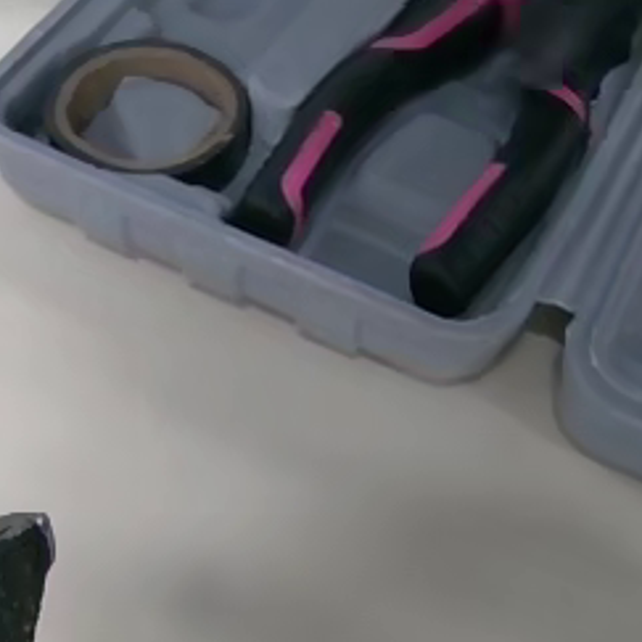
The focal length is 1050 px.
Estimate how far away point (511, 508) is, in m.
0.195
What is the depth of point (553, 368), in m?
0.211
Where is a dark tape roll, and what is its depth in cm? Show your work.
Location: (107, 67)
Edges: (54, 90), (249, 125)
Span in pixels = √((249 - 54)² + (125 - 90)²) = 198 px
True span ≈ 4.2 cm
Distance from the camera = focal length · true span / span in pixels = 1050 · 4.2 / 198 = 22.3 cm
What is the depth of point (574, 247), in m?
0.208
